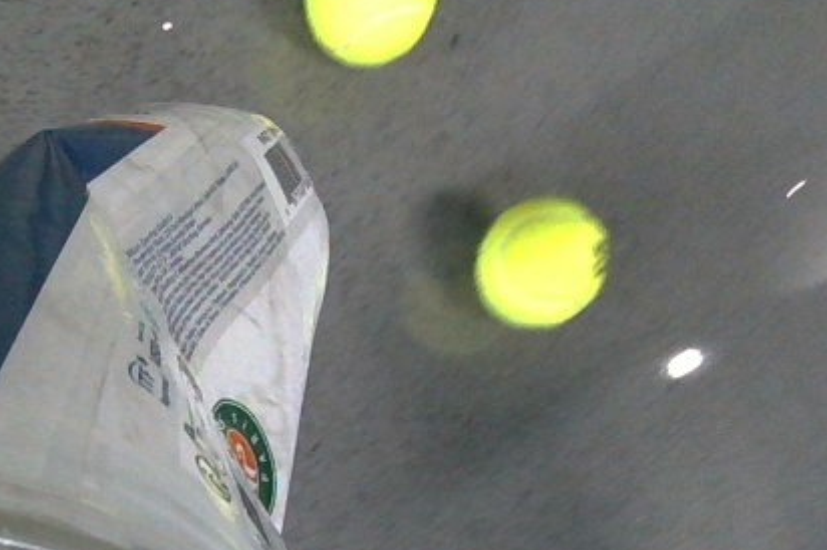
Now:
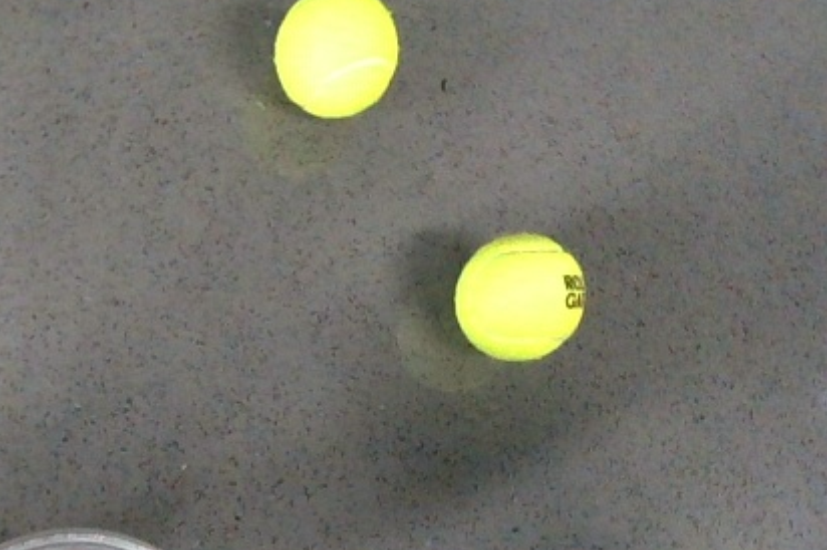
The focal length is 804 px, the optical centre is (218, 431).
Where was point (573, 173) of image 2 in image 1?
[569, 141]
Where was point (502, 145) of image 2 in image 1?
[508, 107]
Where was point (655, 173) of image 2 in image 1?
[636, 146]
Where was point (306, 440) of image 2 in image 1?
[340, 403]
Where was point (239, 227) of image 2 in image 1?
hidden
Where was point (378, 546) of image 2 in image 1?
[408, 511]
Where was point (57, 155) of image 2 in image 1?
[78, 82]
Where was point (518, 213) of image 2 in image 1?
[522, 179]
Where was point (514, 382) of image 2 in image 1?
[523, 347]
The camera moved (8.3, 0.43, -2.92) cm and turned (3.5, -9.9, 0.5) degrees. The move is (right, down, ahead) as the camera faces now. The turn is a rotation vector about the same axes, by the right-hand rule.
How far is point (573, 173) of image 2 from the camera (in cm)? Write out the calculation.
Same point in image 1: (569, 141)
Lens distortion: small
Corrected for the turn = (569, 141) rotated by (-3.5, 9.9, -0.5) degrees = (737, 167)
Parallax in x = 737 - 573 = 164 px
Pixels from centre = 737 - 218 = 519 px
Depth = (focal length × move right - pixels from centre × move ahead) / parallax = (804 × 8.3 - 519 × (-2.92)) / 164 = (6673.2 - (-1515.48)) / 164 = 8188.68 / 164 = 49.9 cm
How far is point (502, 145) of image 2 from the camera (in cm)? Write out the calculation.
Same point in image 1: (508, 107)
Lens distortion: small
Corrected for the turn = (508, 107) rotated by (-3.5, 9.9, -0.5) degrees = (665, 136)
Parallax in x = 665 - 502 = 163 px
Pixels from centre = 665 - 218 = 447 px
Depth = (focal length × move right - pixels from centre × move ahead) / parallax = (804 × 8.3 - 447 × (-2.92)) / 163 = (6673.2 - (-1305.24)) / 163 = 7978.44 / 163 = 48.9 cm
